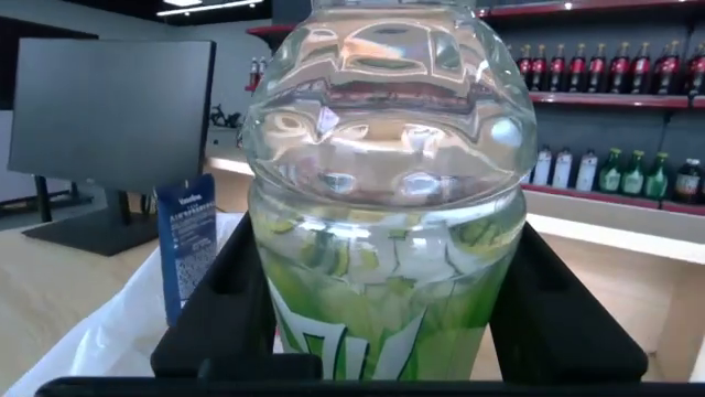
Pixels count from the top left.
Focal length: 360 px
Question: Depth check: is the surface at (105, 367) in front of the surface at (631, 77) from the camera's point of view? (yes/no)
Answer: yes

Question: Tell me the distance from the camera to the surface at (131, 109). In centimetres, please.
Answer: about 66.4 cm

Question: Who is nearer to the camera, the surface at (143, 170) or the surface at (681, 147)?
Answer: the surface at (143, 170)

